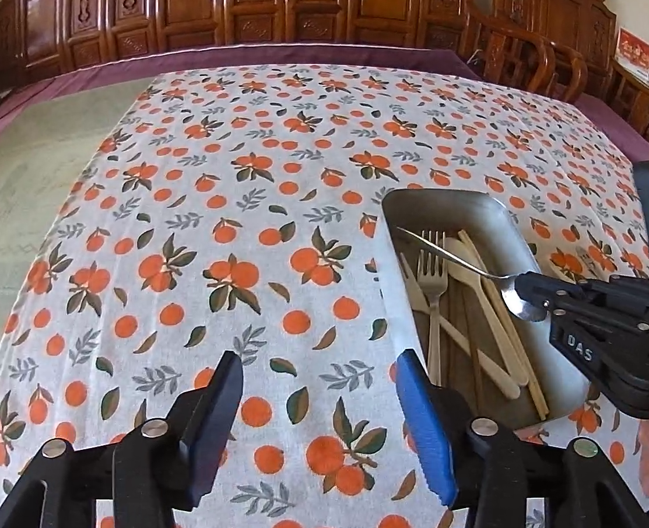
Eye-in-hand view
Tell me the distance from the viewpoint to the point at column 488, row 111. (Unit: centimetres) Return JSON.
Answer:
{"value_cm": 56.3}
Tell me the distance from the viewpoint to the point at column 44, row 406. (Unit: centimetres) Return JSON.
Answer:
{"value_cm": 20.1}
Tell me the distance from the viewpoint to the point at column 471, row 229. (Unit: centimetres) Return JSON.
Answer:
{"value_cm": 33.2}
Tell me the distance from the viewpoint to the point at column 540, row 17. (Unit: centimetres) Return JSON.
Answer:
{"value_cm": 103.0}
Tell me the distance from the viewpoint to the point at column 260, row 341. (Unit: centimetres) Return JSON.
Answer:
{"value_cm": 25.9}
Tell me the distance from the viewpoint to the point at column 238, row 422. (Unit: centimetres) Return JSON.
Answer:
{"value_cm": 21.8}
